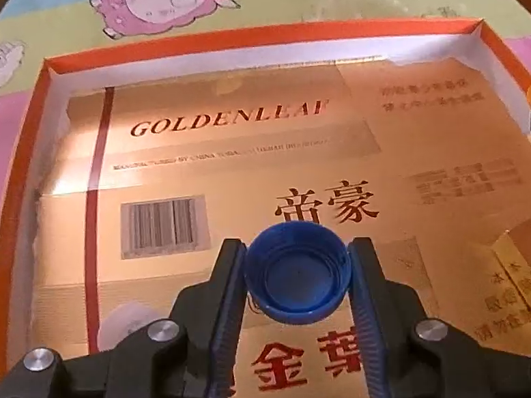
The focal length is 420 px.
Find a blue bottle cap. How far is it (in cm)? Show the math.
Location: (295, 272)
Endpoints: (297, 220), (297, 325)
Size in the image = 325 - 220 = 105 px
Physical size ≈ 3.1 cm
Distance from the camera = focal length * physical size / size in the image = 420 * 3.1 / 105 = 12.4 cm
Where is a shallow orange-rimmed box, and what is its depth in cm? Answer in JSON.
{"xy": [20, 158], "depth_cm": 17.5}
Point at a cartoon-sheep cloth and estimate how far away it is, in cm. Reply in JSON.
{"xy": [166, 6], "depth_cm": 32.7}
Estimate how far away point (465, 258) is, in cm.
18.4
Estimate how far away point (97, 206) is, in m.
0.187
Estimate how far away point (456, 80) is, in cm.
26.9
